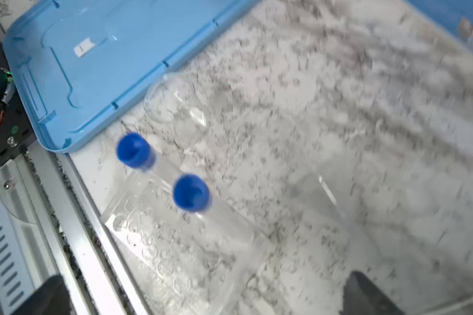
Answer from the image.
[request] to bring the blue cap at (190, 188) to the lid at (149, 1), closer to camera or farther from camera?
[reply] farther
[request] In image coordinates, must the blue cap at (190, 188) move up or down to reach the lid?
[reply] up
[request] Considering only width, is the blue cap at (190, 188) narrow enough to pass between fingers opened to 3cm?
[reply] yep
